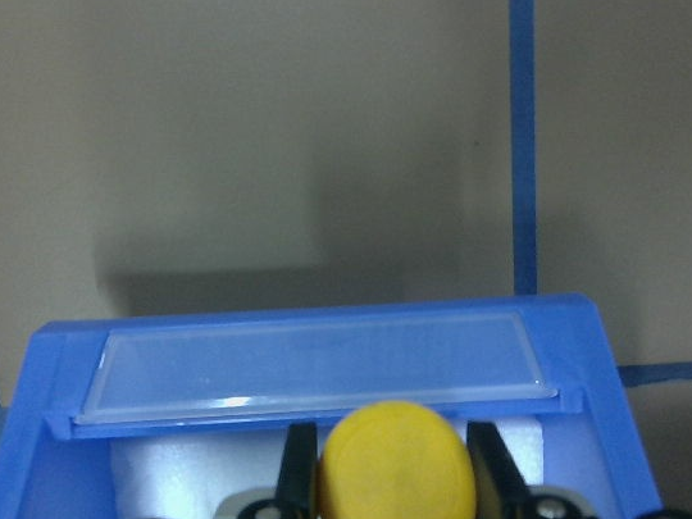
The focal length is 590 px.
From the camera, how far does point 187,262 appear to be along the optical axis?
0.255m

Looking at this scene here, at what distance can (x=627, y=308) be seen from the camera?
0.856 feet

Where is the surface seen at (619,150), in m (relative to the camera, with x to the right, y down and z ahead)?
(0.115, -0.046, 0.250)

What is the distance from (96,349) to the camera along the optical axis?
0.206 meters

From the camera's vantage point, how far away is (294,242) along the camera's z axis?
254mm

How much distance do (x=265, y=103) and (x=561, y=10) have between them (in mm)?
127

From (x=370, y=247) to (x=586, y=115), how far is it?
106 mm

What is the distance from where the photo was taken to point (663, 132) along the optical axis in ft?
0.818

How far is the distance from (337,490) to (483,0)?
19.7 cm

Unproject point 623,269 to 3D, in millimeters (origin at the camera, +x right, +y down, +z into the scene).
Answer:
(120, 4, 258)

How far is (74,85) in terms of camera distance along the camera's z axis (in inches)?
9.53

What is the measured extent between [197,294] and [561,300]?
0.148m

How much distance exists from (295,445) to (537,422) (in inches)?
5.00

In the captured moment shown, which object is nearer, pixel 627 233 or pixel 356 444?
pixel 356 444

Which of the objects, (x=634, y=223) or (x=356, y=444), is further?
(x=634, y=223)

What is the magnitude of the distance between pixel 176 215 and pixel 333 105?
0.081m

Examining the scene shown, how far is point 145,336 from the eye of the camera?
8.25 inches

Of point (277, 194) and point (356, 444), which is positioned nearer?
point (356, 444)

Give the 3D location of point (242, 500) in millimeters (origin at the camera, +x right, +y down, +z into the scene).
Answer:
(-21, 48, 120)

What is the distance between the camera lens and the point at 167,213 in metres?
0.251

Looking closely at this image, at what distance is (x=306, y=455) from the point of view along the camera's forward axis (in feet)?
0.459
